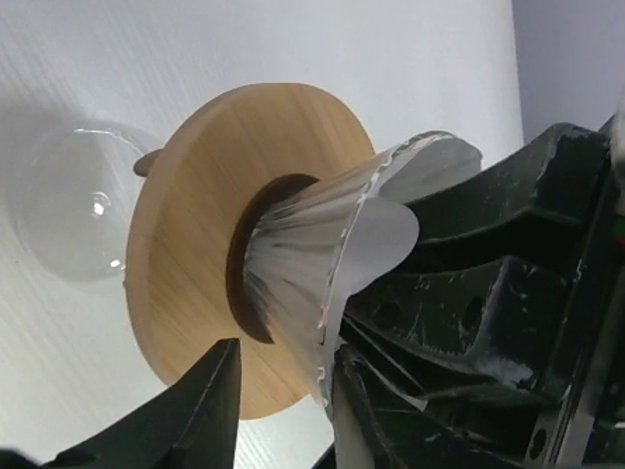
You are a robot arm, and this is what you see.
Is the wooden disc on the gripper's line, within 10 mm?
No

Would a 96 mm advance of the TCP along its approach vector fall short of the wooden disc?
No

